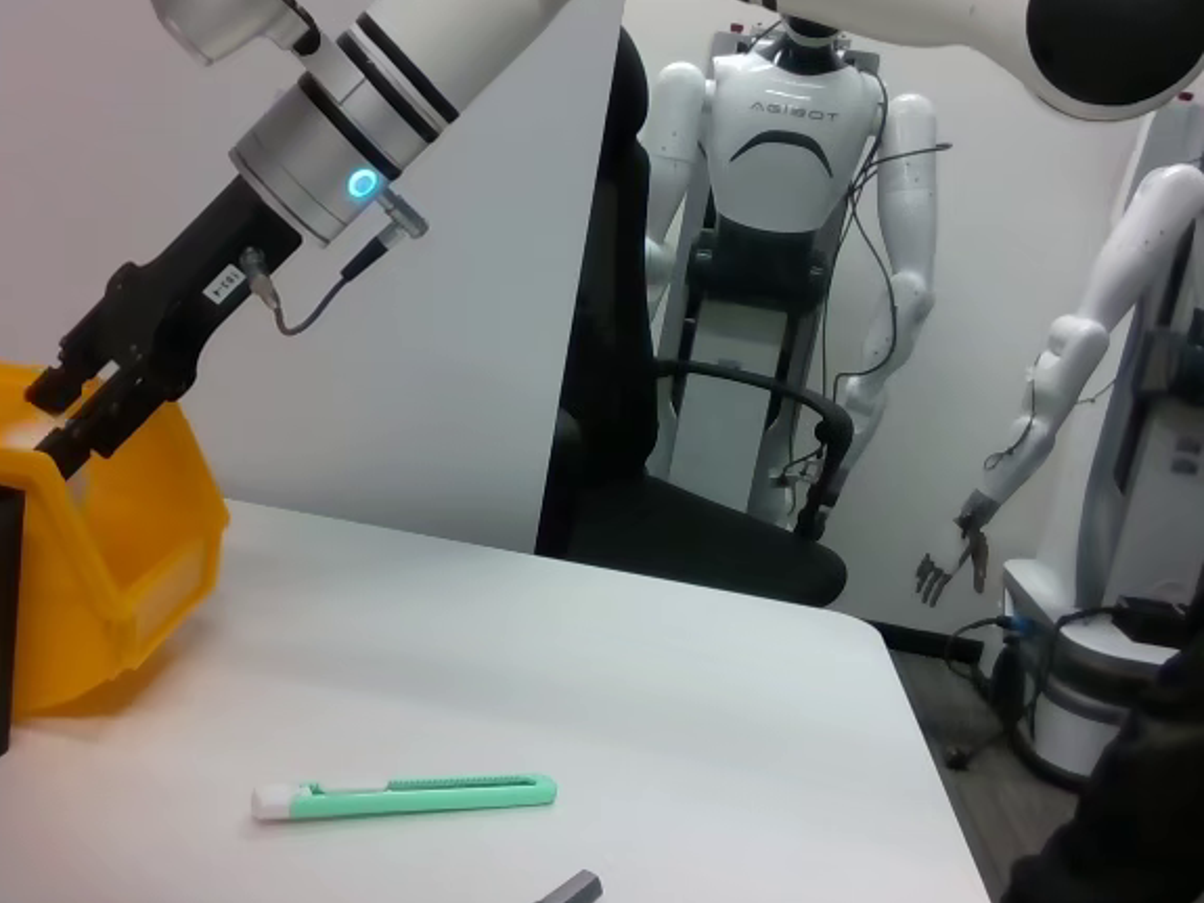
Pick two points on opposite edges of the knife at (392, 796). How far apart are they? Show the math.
Actual size: about 12.5 cm
Endpoints: (251, 804), (555, 787)
Size in the image = sqrt((555 - 251)^2 + (804 - 787)^2) = 304 px
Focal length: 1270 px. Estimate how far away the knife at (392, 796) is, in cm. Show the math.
Depth = focal length * actual size / size in the image = 1270 * 12.5 / 304 = 52.2 cm
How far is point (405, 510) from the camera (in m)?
0.895
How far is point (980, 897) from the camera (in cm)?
51.4
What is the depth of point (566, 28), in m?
0.809
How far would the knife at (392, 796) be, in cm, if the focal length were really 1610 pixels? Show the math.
Depth = focal length * actual size / size in the image = 1610 * 12.5 / 304 = 66.2 cm
